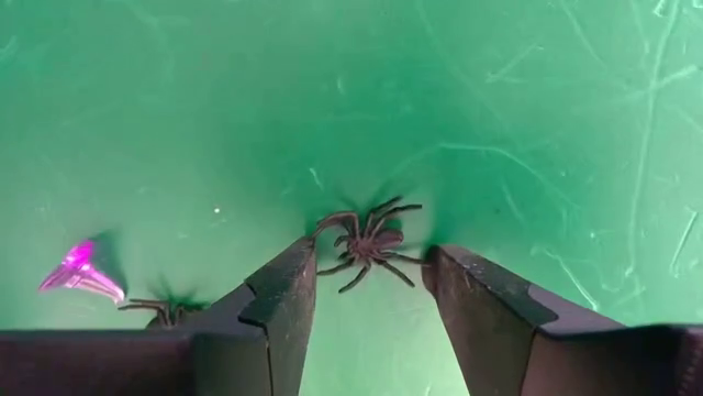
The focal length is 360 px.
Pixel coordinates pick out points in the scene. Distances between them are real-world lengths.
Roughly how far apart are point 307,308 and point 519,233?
0.061 m

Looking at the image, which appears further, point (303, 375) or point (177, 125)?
point (303, 375)

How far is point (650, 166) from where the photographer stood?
89 mm

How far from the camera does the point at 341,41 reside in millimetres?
87

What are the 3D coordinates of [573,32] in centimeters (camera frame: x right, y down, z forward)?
(5.1, -3.8, 8.1)

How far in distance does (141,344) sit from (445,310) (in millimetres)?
78

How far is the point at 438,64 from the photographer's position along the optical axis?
0.086 m

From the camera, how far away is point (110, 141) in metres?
0.101

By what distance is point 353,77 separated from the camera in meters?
0.089

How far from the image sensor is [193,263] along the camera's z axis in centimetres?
11.2

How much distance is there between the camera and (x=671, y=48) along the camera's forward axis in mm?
81

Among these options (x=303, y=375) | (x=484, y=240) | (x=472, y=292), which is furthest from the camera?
(x=303, y=375)

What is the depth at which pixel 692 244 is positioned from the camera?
0.311ft

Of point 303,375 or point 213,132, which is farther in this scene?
point 303,375

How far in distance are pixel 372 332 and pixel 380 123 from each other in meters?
0.066

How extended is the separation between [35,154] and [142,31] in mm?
52

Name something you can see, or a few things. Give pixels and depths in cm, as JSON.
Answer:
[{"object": "green table mat", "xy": [527, 132], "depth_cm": 9.0}, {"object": "pinkish-purple cone-shaped trinket", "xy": [79, 271], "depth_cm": 11.7}, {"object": "small black plastic spider", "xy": [368, 244], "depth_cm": 10.4}]

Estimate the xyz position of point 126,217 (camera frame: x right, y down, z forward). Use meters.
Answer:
(-0.069, 0.006, 0.109)
